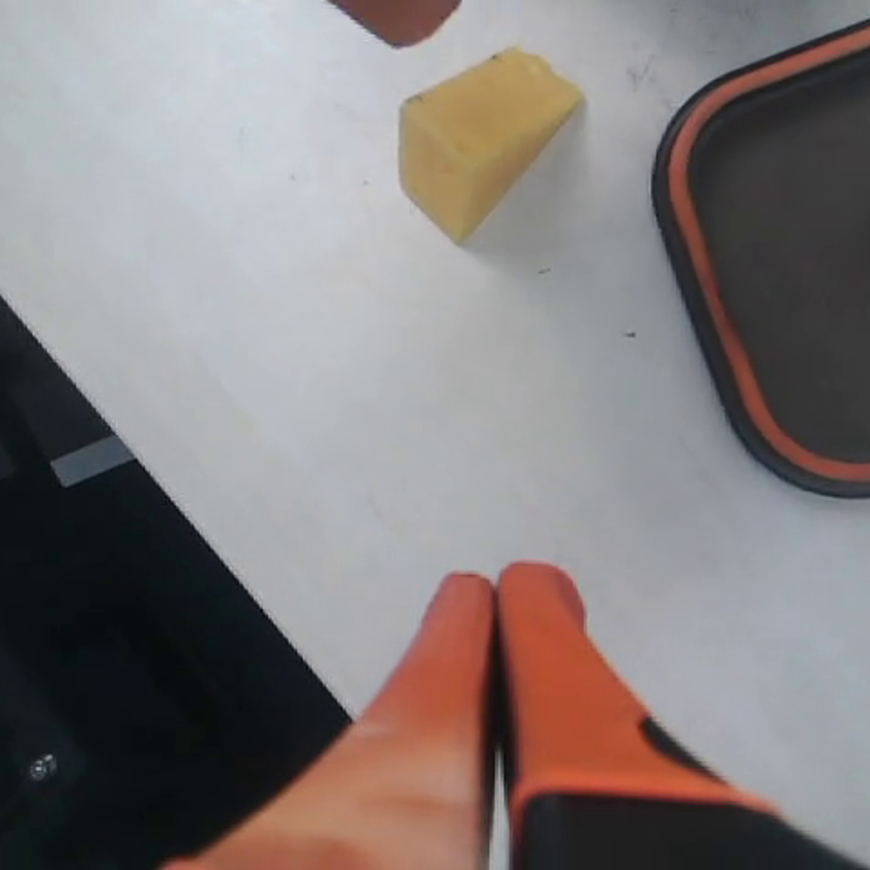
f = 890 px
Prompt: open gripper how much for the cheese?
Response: 1.7 in

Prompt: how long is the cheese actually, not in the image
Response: 2.7 in

